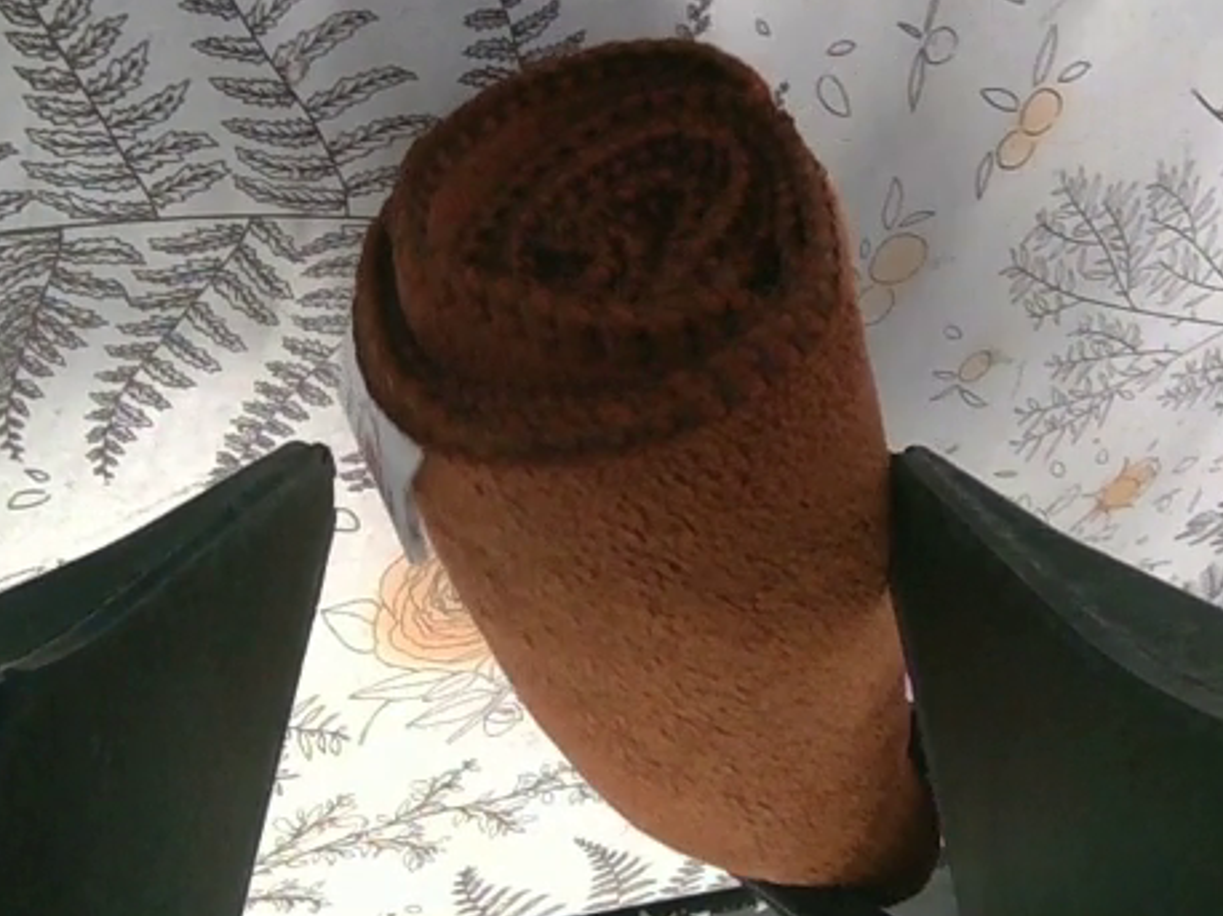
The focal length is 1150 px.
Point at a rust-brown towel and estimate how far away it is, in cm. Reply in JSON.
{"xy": [607, 324], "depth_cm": 12.3}
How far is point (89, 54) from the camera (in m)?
0.132
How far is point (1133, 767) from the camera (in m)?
0.078
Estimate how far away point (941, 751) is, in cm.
12.4
